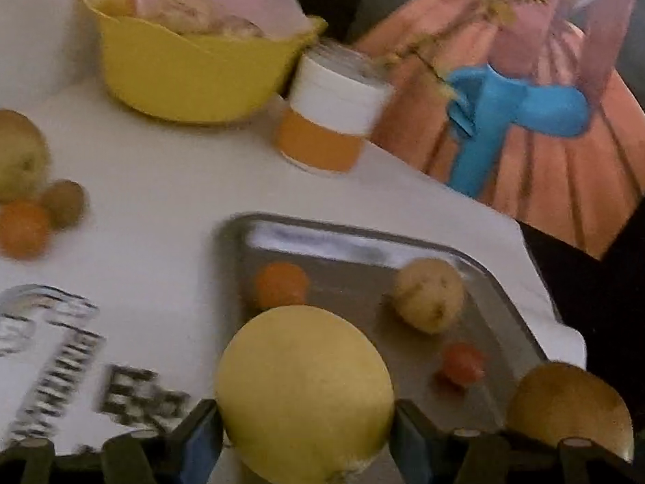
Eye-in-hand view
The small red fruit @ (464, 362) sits 267 millimetres from the camera.
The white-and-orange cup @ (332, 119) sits 407 millimetres from the camera.
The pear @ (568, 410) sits 156 millimetres from the camera.
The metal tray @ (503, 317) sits 328 millimetres from the camera.
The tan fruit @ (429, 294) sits 286 millimetres from the camera.
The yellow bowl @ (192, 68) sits 353 millimetres from the camera.
